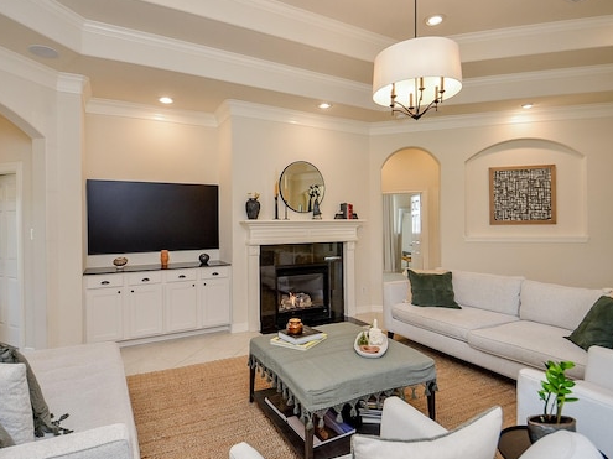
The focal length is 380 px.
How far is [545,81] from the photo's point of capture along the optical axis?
4.63m

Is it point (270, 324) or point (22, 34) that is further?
point (270, 324)

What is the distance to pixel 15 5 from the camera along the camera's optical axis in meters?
2.92

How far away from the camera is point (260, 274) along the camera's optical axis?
4994mm

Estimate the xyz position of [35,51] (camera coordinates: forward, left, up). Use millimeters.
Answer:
(3408, 2453, 1610)

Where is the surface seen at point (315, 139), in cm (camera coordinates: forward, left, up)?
(548, -12, 131)

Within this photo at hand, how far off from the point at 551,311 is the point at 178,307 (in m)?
3.99

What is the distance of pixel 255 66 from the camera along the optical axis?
14.2ft

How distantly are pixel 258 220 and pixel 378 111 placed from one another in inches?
88.5

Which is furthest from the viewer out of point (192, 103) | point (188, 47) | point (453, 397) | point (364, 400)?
point (192, 103)

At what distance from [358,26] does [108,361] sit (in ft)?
13.0

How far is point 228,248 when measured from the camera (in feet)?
16.4

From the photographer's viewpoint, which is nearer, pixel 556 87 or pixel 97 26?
pixel 97 26

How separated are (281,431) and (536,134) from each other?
515 centimetres

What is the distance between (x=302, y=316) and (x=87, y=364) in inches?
125

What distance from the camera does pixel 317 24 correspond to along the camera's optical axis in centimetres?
395

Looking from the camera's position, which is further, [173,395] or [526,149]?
[526,149]

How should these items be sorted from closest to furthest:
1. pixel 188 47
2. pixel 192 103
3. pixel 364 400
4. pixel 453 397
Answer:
pixel 364 400
pixel 453 397
pixel 188 47
pixel 192 103

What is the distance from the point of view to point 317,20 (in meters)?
3.93

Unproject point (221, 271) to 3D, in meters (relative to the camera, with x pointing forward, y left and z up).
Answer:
(4.86, 1.11, -0.55)

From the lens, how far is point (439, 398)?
2.98 m

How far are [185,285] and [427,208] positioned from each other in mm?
4918

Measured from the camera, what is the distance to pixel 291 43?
12.8 feet
